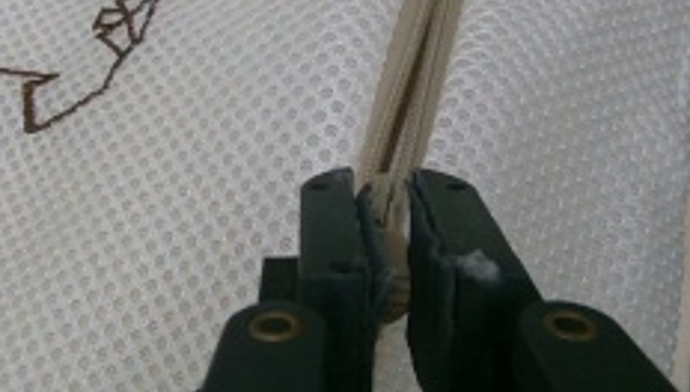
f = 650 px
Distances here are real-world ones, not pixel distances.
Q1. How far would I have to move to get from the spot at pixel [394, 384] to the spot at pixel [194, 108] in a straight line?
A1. 8.4 cm

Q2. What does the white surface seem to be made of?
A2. Mesh fabric with small holes

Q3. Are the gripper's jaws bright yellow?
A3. No, they're dark, almost black.

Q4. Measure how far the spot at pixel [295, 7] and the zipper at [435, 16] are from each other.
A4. 3.6 cm

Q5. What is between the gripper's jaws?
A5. The end of a tan strip, which looks like a zipper, is between the jaws.

